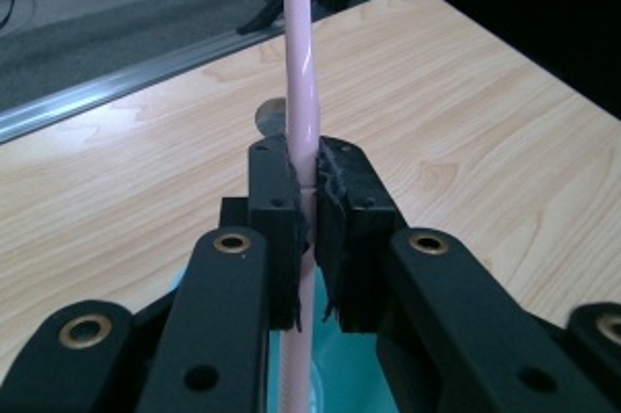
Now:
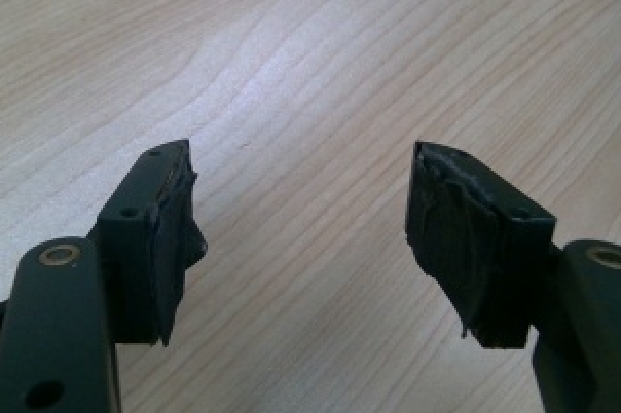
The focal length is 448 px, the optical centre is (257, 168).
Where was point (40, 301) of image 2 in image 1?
on the gripper
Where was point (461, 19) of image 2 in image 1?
out of view
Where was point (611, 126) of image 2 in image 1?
out of view
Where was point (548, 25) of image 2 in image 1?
out of view
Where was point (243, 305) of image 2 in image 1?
out of view
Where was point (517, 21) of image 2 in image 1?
out of view
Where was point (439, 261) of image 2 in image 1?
on the gripper
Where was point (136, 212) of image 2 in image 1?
on the gripper
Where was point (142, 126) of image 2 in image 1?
out of view
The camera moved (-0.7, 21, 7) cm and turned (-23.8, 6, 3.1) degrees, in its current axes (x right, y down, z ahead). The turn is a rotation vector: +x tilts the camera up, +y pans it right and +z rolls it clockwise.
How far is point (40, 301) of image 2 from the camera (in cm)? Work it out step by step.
Same point in image 1: it moves with the camera, so can't triangulate
Estimated depth: about 6.1 cm
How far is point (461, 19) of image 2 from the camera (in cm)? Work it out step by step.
Same point in image 1: out of view, so can't triangulate
Estimated depth: about 16.9 cm
